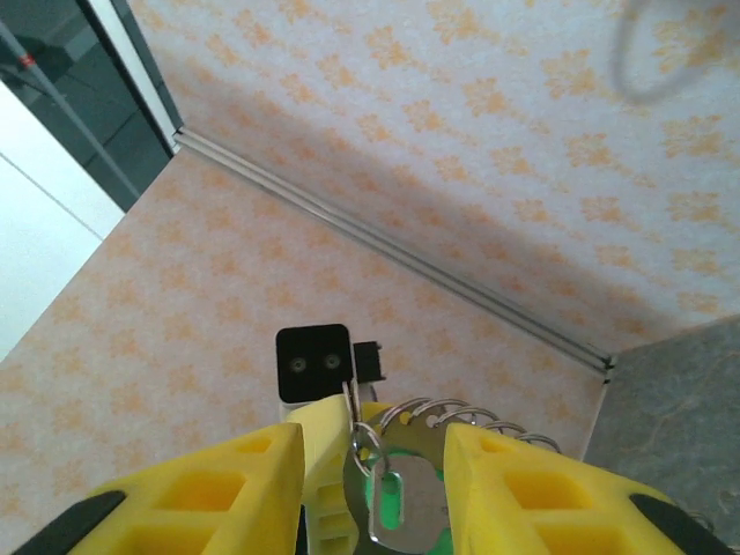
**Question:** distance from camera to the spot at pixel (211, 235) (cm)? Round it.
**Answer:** Roughly 87 centimeters from the viewpoint.

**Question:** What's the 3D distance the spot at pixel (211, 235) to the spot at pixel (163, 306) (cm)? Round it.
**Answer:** About 16 centimeters apart.

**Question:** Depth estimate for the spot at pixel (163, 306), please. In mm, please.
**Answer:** 821 millimeters from the camera.

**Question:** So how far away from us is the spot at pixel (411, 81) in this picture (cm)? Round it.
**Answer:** 52 centimeters.

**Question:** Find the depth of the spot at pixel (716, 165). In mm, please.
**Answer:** It's 418 millimeters away.

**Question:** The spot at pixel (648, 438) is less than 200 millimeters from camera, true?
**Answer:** No

